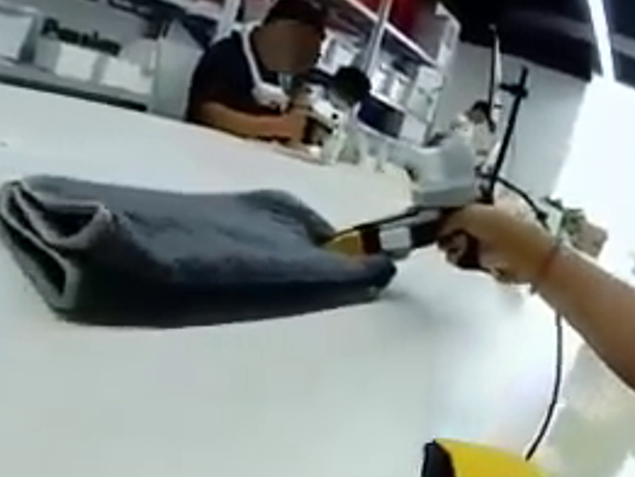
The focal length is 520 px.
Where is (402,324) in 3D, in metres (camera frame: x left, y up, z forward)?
(-0.083, -0.080, 0.480)

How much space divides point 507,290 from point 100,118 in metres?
0.86

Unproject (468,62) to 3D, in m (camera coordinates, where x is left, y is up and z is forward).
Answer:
(-2.143, 2.269, 6.453)

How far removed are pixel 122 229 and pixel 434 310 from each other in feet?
1.31

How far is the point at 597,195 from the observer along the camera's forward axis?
5.56 metres

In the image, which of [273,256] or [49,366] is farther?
[273,256]

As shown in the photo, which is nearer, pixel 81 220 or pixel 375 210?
pixel 81 220

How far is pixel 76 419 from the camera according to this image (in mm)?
189

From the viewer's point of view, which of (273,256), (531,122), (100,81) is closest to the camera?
(273,256)

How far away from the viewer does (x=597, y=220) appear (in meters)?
5.54

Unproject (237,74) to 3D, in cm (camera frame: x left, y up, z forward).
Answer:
(25.8, 55.8, 167.6)

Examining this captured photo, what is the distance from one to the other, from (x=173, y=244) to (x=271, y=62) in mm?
1512

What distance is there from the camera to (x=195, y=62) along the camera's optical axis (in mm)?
1856

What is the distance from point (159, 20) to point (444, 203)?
3.05m

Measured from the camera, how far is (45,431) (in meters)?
0.17

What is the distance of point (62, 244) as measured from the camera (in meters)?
0.26

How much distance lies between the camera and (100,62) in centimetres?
228.4

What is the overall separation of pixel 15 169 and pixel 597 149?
21.248 ft

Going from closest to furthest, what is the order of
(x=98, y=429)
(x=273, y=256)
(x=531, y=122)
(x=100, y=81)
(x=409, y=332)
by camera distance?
(x=98, y=429) < (x=273, y=256) < (x=409, y=332) < (x=100, y=81) < (x=531, y=122)

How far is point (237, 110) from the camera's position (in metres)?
1.68

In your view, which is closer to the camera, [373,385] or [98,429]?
[98,429]

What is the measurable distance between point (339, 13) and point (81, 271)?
4.28 meters

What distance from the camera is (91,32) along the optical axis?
267.5 centimetres
